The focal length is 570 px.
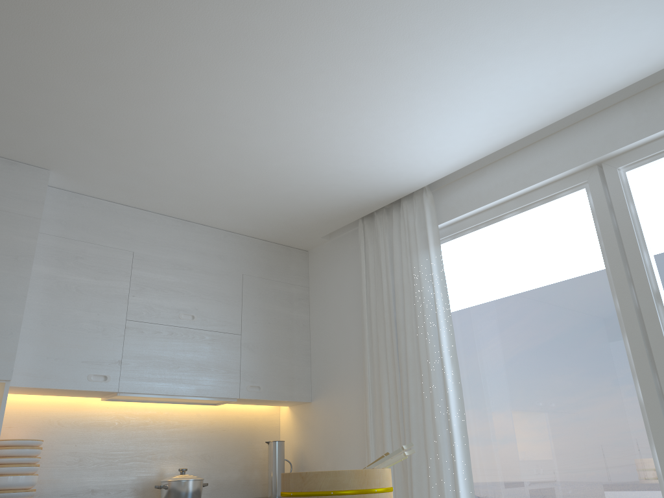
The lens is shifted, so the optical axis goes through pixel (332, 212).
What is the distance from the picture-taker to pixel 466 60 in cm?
252

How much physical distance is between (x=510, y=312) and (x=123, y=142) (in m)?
2.27

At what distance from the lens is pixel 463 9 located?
2.24 m

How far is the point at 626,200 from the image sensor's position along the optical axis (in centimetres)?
277

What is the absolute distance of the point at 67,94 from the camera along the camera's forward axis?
2.63 m

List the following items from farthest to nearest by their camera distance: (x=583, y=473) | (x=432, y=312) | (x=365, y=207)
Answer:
(x=365, y=207) > (x=432, y=312) > (x=583, y=473)

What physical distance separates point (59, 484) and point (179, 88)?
2366mm

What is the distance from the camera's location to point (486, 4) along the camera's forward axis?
2.22m

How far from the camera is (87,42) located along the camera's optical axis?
7.60ft

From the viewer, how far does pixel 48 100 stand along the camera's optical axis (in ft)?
8.71

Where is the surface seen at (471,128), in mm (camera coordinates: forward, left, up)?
(3023, -736, 443)

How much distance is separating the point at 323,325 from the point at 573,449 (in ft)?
6.36

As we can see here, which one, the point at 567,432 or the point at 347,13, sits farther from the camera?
the point at 567,432

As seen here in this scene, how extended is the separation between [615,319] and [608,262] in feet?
0.88

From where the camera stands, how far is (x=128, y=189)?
3494mm

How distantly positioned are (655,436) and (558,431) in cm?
46

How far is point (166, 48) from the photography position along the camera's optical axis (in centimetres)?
237

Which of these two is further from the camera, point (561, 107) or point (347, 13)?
point (561, 107)

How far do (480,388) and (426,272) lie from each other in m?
0.73

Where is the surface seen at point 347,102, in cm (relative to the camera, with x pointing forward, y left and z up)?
(277, -7, 53)

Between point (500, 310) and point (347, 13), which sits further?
point (500, 310)

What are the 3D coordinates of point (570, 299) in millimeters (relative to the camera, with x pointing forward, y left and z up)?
(2903, -1206, -437)

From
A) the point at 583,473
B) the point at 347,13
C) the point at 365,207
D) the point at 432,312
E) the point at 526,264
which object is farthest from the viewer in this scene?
the point at 365,207
